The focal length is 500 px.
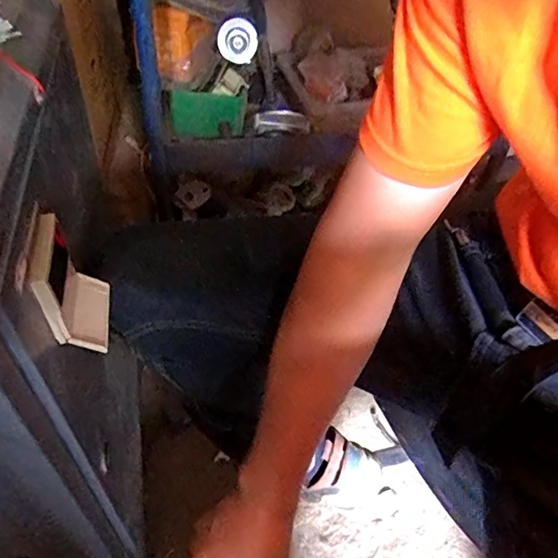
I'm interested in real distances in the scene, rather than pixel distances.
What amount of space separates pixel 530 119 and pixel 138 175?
2.157ft

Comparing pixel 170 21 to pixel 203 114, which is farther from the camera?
pixel 203 114

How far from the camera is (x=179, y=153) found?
72.8cm

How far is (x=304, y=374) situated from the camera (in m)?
0.405

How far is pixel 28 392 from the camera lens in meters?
0.408

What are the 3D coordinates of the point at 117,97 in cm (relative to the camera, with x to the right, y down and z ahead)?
(-25.6, -28.8, 78.7)

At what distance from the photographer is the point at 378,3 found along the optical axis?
84.3 cm

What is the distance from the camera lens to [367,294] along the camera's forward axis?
0.395 meters

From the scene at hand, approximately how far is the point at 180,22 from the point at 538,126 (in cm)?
55.1

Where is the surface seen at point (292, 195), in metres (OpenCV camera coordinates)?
(0.024, -0.146, 0.871)

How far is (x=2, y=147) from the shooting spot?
0.353 metres

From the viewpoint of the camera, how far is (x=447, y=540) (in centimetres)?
81.1

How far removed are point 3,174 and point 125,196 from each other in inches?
17.78

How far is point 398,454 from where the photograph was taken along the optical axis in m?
0.789

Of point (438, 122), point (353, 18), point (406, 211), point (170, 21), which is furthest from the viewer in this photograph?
point (353, 18)

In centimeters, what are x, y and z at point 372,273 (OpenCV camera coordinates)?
(7.3, -0.4, 38.9)

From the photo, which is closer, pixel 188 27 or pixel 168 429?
pixel 188 27

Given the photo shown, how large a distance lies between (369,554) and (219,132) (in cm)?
70.2

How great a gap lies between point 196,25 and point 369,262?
471mm

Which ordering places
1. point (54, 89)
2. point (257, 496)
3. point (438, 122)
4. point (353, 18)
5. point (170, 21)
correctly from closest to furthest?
point (438, 122), point (257, 496), point (54, 89), point (170, 21), point (353, 18)

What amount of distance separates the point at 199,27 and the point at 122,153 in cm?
25.3

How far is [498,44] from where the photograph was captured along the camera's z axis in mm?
246

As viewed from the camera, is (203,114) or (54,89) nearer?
(54,89)
